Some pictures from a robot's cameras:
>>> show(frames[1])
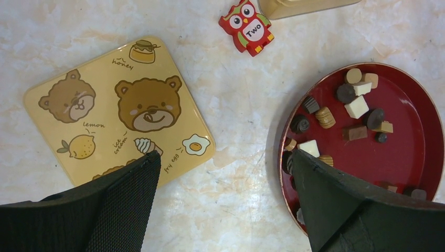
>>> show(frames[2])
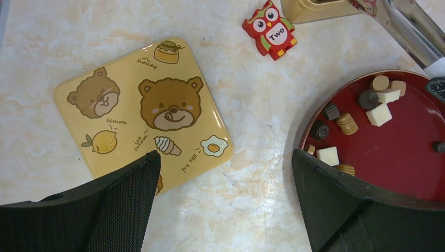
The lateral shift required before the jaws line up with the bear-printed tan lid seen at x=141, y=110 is 4 in left.
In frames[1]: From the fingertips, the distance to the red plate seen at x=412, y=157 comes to 16 in.
